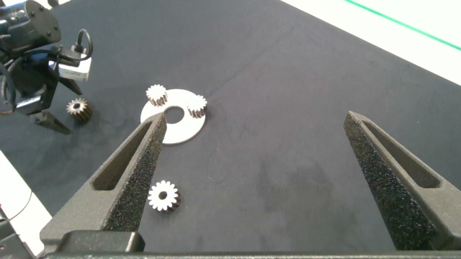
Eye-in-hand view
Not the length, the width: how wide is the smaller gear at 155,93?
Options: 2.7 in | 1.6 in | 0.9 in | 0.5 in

1.6 in

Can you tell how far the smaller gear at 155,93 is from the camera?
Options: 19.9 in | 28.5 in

19.9 in

